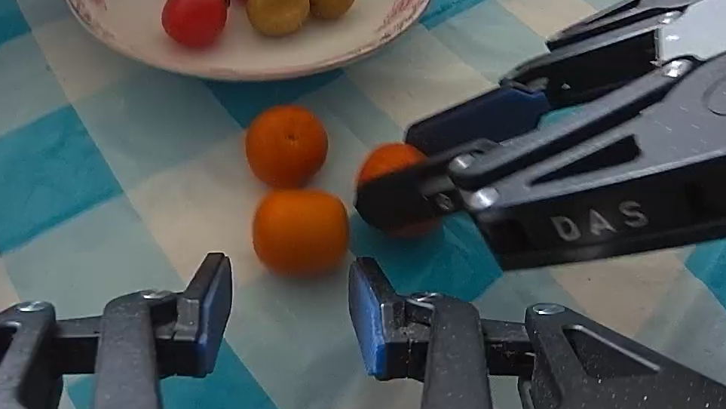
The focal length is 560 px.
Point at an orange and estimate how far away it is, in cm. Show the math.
Location: (300, 232)
Edges: (251, 231), (349, 235)
Size in the image = √((349 − 251)² + (235 − 231)²) = 98 px
Real size ≈ 3.1 cm
Distance = focal length × real size / size in the image = 560 × 3.1 / 98 = 17.7 cm
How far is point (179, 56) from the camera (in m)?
0.234
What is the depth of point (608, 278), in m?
0.189
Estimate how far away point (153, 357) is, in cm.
8.2
